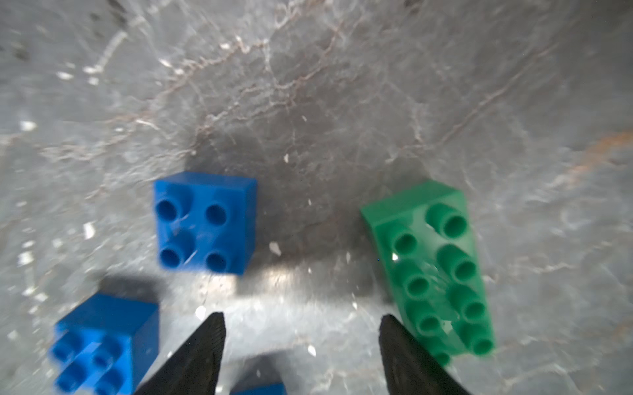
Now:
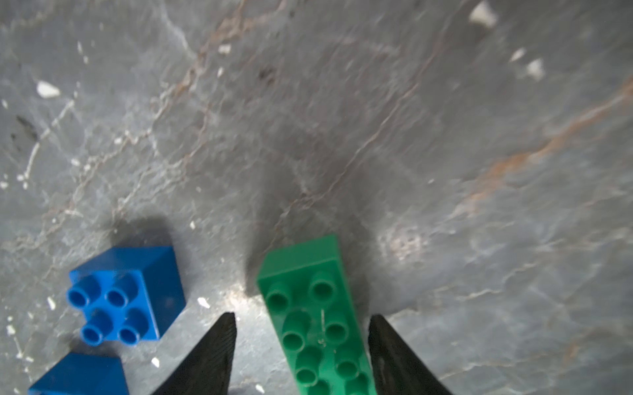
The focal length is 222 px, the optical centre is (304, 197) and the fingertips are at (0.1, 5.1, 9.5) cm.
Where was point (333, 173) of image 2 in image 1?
[451, 123]
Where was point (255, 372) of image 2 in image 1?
[311, 331]
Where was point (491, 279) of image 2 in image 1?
[569, 254]
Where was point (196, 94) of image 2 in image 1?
[331, 9]
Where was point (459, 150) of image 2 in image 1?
[576, 119]
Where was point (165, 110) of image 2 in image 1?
[291, 20]
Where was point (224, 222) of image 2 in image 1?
[323, 160]
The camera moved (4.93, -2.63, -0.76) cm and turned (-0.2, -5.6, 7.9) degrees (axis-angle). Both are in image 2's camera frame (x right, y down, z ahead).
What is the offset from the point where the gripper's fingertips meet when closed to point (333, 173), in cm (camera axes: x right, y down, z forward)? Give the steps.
Match in image 1: (451, 123)
Lens distortion: small
Corrected for the turn = (451, 123) rotated by (0.2, 5.6, -7.9) degrees = (472, 94)
Shift in x = 472 - 333 = 139 px
Pixels from centre = 472 - 304 = 168 px
Depth = (focal length · move right - pixels from centre · move ahead) / shift = (222 · 4.93 - 168 · (-0.76)) / 139 = (1094.46 - (-127.68)) / 139 = 1222.14 / 139 = 8.8 cm
Right of the camera = (x - centre x) · depth / focal length = (333 - 304) · 8.8 / 222 = 1.1 cm
Down from the camera = (y - centre y) · depth / focal length = (173 - 197) · 8.8 / 222 = -1.0 cm
From the fingertips = (right, down, depth) - fingertips = (1.1, -1.0, 8.8) - (0.1, 5.1, 9.5) = (1.0, -6.1, -0.7) cm
Between the fingers? no
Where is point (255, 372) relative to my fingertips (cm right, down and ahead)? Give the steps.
Match in image 1: (311, 331)
Lens distortion: small
Corrected for the turn = (311, 331) rotated by (0.2, 5.6, -7.9) degrees = (351, 328)
Shift in x = 351 - 255 = 96 px
Pixels from centre = 351 - 304 = 47 px
Depth = (focal length · move right - pixels from centre · move ahead) / shift = (222 · 4.93 - 47 · (-0.76)) / 96 = (1094.46 - (-35.72)) / 96 = 1130.18 / 96 = 11.8 cm
Right of the camera ≈ -2.6 cm
Down from the camera ≈ 8.7 cm
From the fingertips = (right, down, depth) - fingertips = (-2.6, 8.7, 11.8) - (0.1, 5.1, 9.5) = (-2.7, 3.6, 2.3) cm
Between the fingers? no
